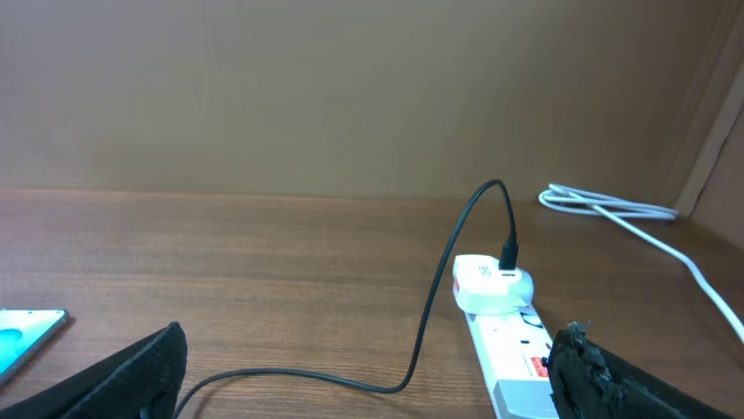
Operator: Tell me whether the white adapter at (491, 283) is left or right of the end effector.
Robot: Right
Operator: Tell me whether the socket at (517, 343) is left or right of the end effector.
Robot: Right
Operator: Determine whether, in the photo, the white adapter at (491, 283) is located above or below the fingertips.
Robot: Above
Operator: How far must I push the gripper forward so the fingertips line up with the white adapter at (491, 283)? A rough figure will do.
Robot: 21 cm
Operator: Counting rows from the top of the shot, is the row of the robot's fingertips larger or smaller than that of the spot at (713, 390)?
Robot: Smaller
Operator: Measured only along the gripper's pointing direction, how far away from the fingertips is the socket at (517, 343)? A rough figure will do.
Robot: 17 cm
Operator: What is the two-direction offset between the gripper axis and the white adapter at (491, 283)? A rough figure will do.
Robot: Right 11 cm, down 13 cm
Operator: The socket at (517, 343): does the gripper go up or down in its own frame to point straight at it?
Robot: Down
